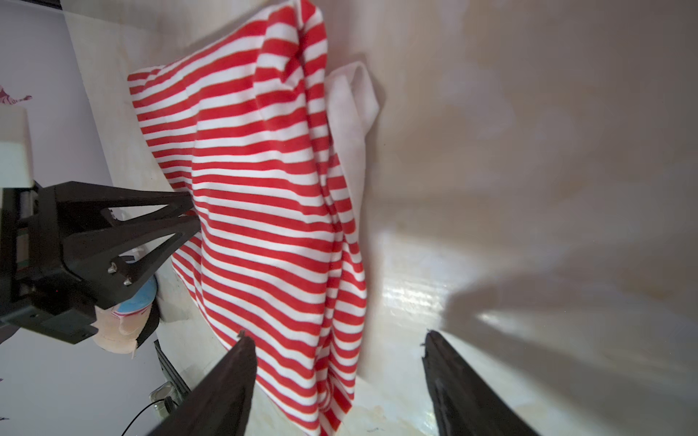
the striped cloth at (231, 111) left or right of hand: left
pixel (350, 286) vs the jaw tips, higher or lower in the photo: higher
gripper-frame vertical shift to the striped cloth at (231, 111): up: 7 centimetres
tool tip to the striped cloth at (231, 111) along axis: 8 centimetres
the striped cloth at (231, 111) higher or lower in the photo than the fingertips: higher
